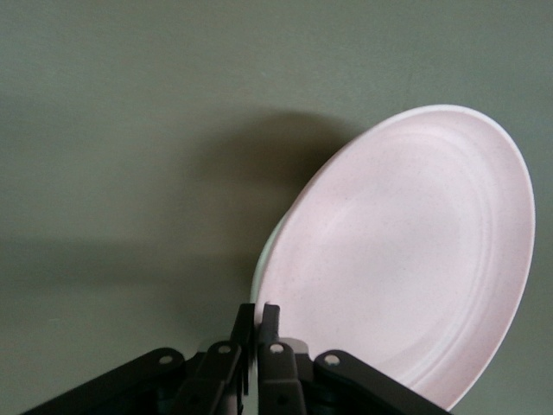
Seen from the camera, pixel x=206, y=339 lies at a depth of 256 mm.
The depth at pixel x=296, y=183 is 241 mm.
The distance from the camera to pixel x=37, y=278 comes out to 210 mm.
Depth-wise, of pixel x=141, y=146 and pixel x=456, y=13, the nearer is pixel x=141, y=146.
